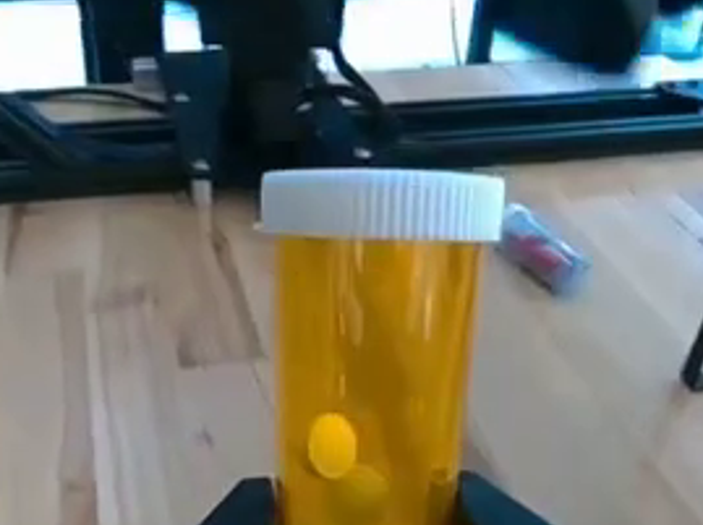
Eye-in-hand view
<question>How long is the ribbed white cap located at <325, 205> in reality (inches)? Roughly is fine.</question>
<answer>1 inch</answer>
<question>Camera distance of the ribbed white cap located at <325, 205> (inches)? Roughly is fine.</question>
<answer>3 inches</answer>
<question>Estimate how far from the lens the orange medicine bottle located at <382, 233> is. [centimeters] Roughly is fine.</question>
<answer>9 centimeters</answer>
